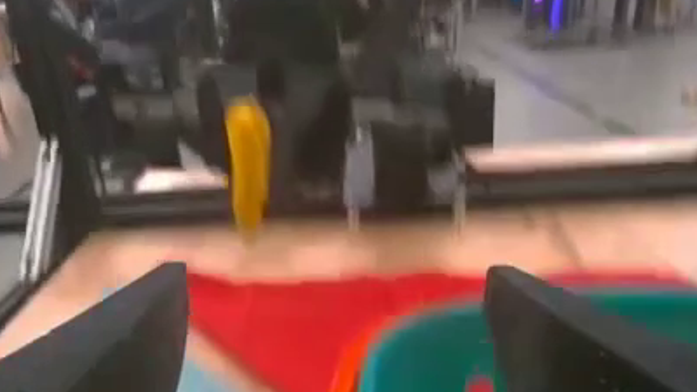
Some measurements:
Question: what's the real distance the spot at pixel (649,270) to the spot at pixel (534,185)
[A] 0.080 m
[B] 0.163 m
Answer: B

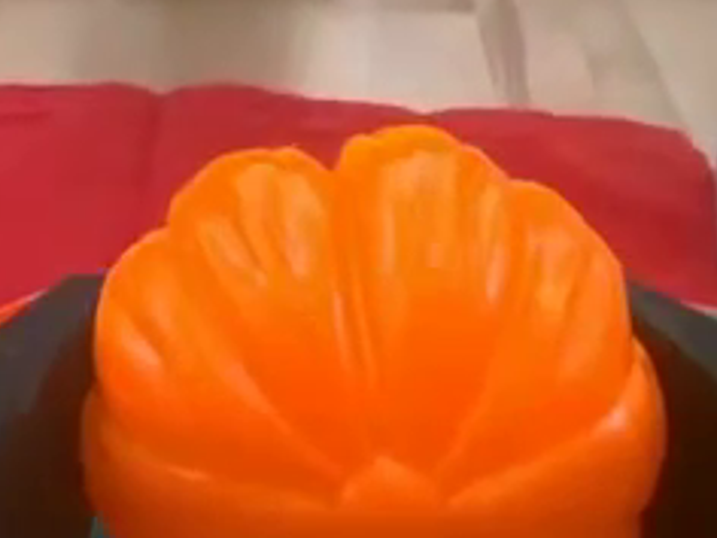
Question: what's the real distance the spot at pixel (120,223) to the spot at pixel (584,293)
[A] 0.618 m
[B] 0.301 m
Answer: B

